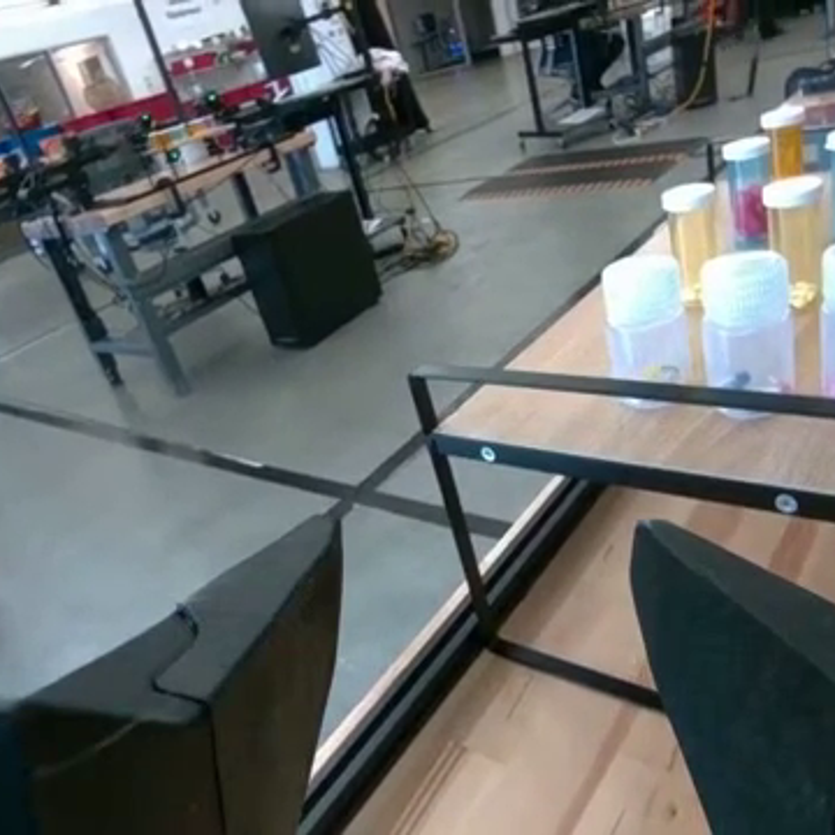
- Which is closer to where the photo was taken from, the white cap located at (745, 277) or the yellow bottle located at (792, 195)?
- the white cap
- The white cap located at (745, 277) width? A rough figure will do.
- approx. 0.03 meters
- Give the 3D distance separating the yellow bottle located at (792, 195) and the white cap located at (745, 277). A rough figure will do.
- approx. 0.10 meters
